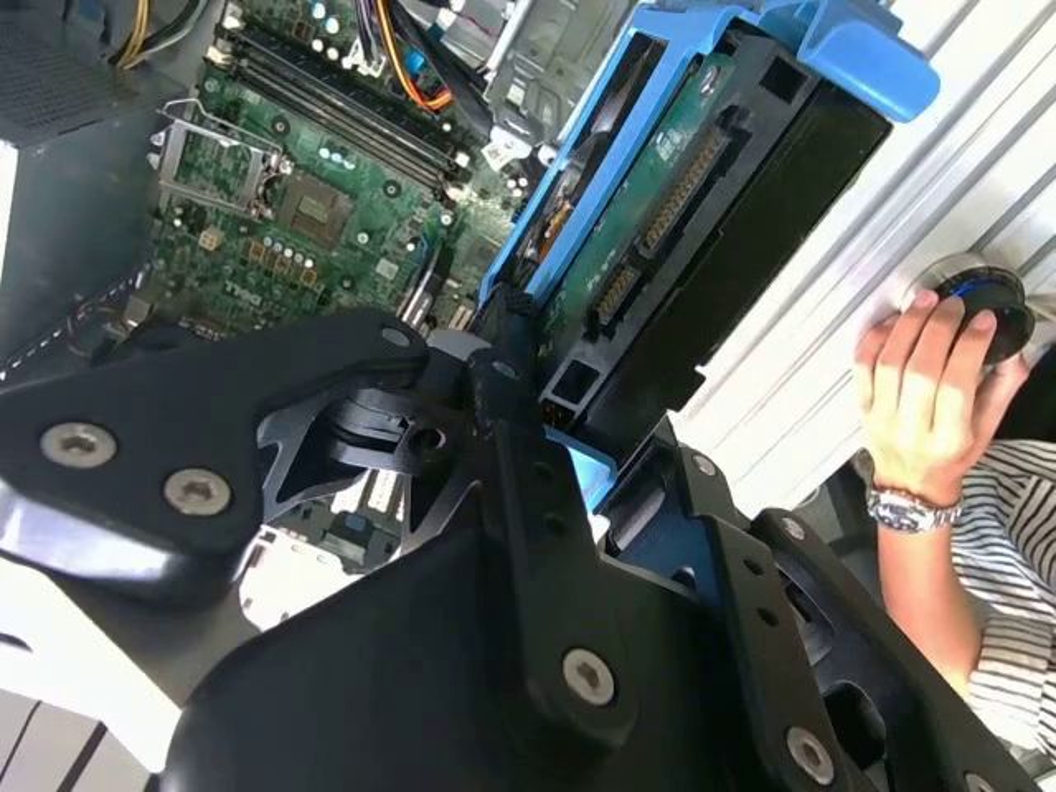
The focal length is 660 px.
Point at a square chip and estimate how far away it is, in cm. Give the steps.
Position in the image: (317, 210)
Edges: (286, 196), (344, 224)
Apparent size = sqrt((344 - 286)^2 + (224 - 196)^2) = 64 px
True size ≈ 4.0 cm
Depth = focal length * true size / apparent size = 660 * 4.0 / 64 = 41.2 cm
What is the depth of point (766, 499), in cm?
56.5
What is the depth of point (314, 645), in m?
0.06
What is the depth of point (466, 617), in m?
0.07
